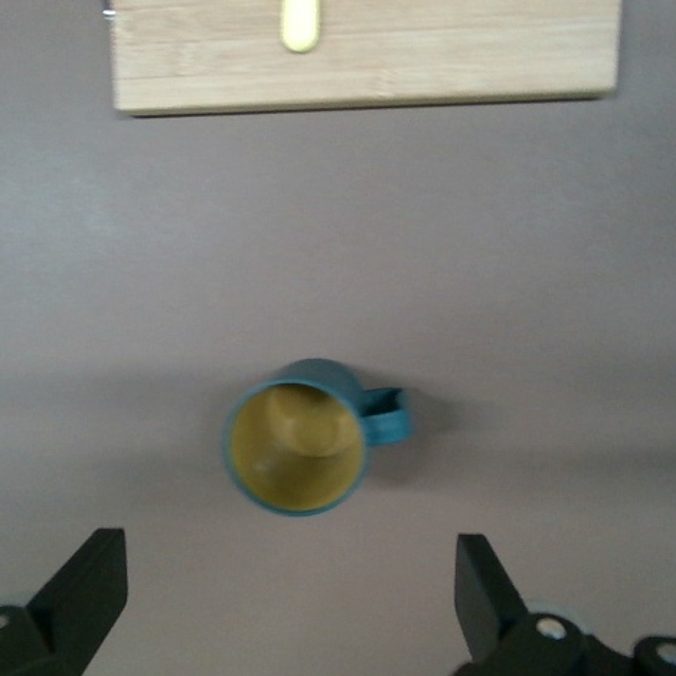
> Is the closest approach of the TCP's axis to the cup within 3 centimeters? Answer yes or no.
yes
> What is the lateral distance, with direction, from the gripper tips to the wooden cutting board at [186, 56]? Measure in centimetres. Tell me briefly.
Roughly 8.5 centimeters left for the wooden cutting board.
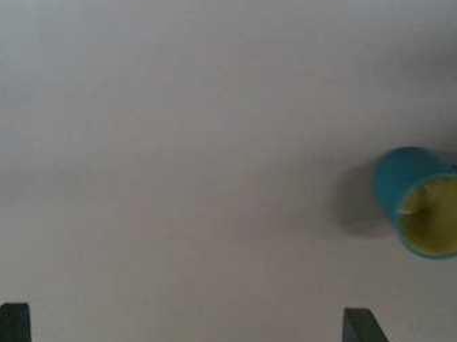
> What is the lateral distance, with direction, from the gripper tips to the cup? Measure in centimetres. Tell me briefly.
Roughly 22.8 centimeters right for the cup.
